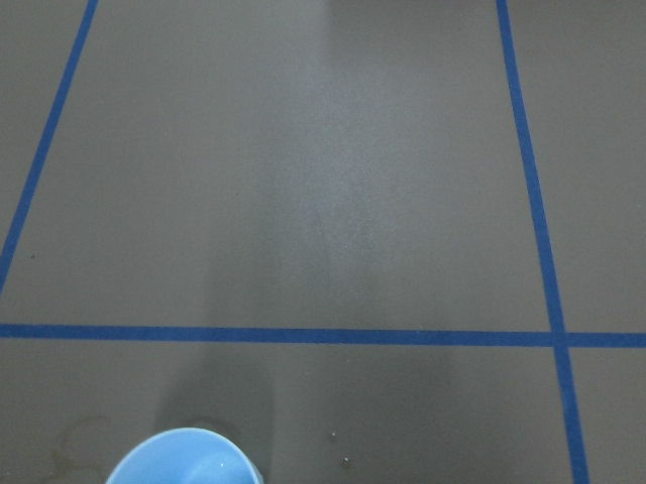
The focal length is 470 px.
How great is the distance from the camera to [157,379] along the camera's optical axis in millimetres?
315

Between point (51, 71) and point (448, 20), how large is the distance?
36.2 cm

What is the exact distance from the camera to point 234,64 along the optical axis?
41.4 cm

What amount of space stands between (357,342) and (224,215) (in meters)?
0.139

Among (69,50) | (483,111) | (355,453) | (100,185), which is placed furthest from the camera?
(69,50)

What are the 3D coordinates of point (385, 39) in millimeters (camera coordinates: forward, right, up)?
(423, 56, 183)

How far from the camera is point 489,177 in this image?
0.370 meters

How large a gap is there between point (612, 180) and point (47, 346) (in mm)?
440

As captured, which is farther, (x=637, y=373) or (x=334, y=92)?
(x=334, y=92)

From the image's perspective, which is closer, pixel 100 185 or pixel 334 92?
pixel 100 185

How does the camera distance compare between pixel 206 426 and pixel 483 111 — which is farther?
pixel 483 111

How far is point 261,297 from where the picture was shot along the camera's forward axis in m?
0.335

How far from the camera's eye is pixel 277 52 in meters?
0.419

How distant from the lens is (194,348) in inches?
12.68

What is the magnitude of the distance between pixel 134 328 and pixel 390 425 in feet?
0.614

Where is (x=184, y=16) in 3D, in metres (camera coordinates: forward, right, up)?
(0.435, -0.130, 0.210)

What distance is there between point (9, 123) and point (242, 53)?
0.677 feet

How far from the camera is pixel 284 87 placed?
0.404 meters

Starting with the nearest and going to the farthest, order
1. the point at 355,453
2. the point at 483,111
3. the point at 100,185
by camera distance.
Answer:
the point at 355,453, the point at 100,185, the point at 483,111

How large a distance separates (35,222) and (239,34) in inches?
9.34

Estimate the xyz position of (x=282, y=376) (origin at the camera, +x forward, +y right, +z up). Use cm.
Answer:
(31.5, -2.8, -9.2)

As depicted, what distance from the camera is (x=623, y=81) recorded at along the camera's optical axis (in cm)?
40.5

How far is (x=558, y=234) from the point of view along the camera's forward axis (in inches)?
13.86
